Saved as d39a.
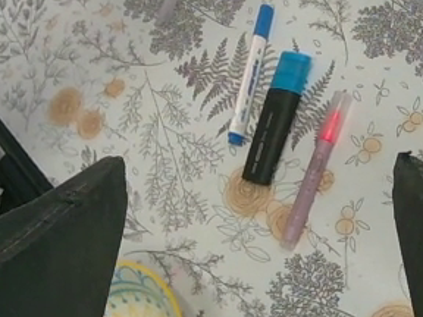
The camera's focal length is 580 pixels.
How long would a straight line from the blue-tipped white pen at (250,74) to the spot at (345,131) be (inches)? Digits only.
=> 3.7
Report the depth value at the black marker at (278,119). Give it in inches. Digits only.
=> 16.9
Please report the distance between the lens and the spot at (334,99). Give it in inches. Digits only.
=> 16.5
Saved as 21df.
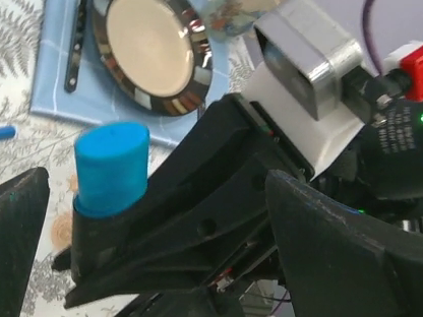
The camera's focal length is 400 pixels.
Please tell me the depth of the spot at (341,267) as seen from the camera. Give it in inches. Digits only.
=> 3.7
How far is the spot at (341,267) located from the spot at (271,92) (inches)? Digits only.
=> 4.8
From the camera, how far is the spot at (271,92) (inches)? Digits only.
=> 8.0
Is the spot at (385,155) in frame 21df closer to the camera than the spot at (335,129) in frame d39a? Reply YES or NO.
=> YES
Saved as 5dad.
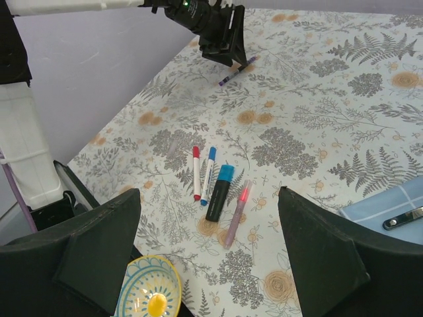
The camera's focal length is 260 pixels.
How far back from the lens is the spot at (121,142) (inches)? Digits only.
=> 26.2
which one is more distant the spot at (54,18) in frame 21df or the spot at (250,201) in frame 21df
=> spot at (54,18) in frame 21df
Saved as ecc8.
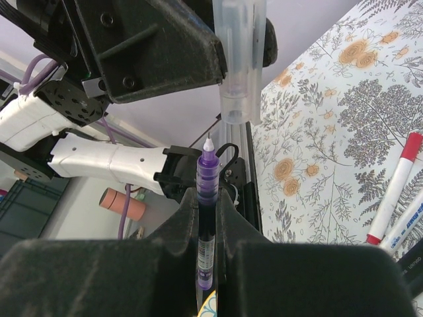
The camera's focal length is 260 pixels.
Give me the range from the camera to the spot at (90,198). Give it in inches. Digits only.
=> 89.9
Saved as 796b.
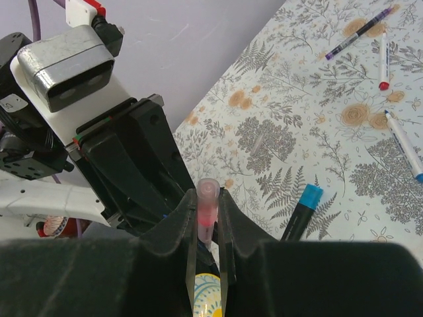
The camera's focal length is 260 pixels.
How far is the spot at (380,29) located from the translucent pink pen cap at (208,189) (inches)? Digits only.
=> 18.2
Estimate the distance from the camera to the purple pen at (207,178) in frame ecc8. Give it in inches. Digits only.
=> 4.4
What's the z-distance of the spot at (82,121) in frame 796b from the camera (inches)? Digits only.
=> 6.9
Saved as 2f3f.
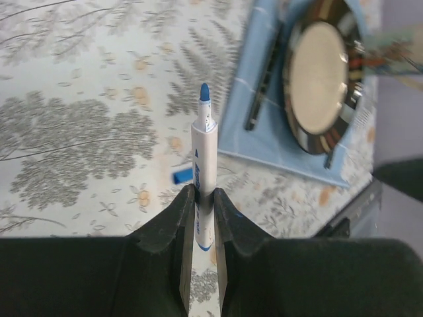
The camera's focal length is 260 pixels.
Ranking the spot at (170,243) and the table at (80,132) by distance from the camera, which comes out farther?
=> table at (80,132)
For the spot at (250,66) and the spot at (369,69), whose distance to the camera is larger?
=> spot at (369,69)
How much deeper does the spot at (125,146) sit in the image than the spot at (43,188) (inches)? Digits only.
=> 1.4
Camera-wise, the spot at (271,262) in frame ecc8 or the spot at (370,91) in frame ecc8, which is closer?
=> spot at (271,262) in frame ecc8
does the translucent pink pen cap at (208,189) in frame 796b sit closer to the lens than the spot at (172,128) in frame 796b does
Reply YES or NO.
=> YES
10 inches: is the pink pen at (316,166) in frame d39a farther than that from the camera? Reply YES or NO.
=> YES
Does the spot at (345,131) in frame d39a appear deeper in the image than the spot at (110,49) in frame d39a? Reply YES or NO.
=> NO
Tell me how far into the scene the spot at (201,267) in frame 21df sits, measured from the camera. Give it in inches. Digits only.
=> 8.4
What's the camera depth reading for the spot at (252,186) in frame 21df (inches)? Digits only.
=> 7.3
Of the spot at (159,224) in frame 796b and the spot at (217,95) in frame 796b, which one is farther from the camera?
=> spot at (217,95) in frame 796b
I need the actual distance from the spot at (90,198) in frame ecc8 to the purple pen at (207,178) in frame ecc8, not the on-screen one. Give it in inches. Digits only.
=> 96.1
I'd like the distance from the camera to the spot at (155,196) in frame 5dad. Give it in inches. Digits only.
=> 20.6
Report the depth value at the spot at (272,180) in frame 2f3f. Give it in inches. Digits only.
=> 15.0
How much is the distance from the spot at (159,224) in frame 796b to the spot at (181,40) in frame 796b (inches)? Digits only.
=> 25.2
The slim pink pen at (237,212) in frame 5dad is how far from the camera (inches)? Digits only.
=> 16.7
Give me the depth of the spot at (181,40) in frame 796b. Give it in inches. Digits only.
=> 25.3
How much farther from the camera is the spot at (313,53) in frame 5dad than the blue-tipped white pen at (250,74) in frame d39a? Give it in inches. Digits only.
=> 4.4
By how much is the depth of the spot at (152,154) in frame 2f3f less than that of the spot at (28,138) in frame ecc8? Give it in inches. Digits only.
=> 4.3
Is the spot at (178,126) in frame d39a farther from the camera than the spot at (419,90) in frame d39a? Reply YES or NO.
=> YES
